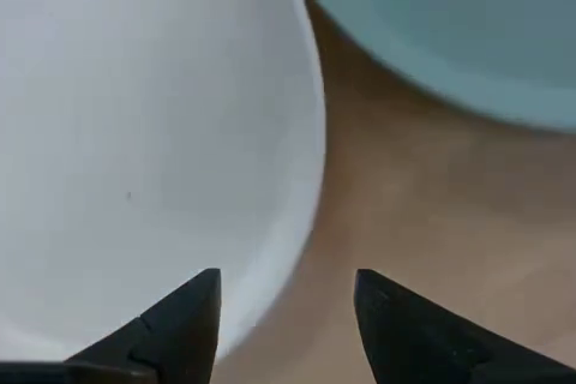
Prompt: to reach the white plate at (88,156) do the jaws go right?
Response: No

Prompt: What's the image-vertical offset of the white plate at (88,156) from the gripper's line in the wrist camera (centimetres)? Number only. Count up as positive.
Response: +2.8

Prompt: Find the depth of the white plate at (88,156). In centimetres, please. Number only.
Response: 14.1

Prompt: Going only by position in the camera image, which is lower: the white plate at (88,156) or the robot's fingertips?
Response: The robot's fingertips

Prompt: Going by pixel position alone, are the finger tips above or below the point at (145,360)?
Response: Above

